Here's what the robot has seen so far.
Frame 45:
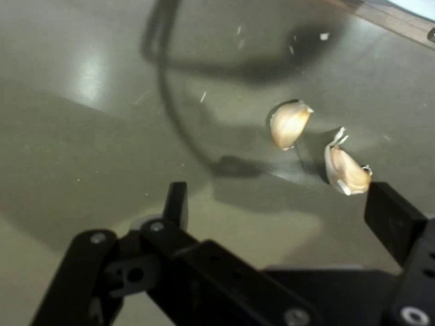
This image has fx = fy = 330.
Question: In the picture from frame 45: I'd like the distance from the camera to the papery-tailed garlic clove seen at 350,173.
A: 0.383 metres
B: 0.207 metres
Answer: B

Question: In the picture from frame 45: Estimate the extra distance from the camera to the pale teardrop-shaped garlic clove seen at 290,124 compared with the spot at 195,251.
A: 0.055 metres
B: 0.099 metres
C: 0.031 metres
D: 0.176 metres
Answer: B

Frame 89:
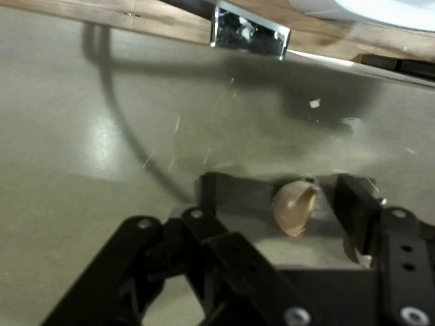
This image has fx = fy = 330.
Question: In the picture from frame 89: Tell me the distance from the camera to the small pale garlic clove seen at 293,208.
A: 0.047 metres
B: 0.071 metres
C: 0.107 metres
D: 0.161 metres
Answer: D

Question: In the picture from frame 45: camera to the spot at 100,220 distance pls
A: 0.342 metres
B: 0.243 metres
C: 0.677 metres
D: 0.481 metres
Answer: B

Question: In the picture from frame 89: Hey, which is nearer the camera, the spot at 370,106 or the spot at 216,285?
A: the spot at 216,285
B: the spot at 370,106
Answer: A

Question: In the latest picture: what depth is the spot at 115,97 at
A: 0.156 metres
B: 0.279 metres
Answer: A

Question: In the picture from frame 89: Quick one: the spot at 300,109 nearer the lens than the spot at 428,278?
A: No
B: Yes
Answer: A

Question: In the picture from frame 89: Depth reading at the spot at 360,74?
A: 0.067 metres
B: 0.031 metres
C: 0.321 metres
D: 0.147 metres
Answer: D

